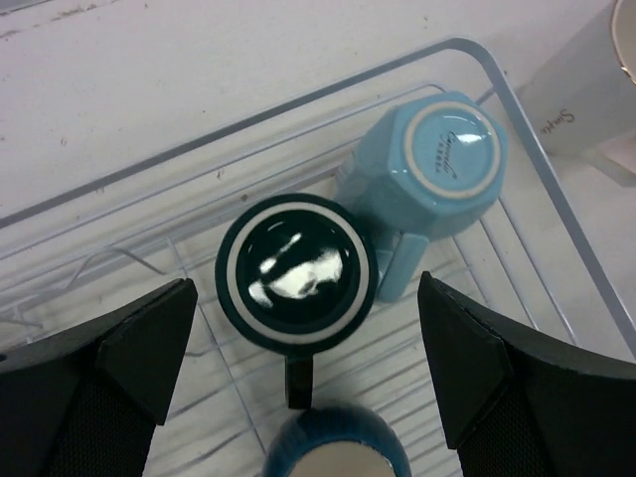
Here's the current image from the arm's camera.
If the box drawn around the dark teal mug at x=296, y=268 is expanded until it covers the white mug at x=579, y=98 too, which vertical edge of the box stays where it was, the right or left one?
left
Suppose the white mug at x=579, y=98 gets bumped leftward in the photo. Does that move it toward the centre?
yes
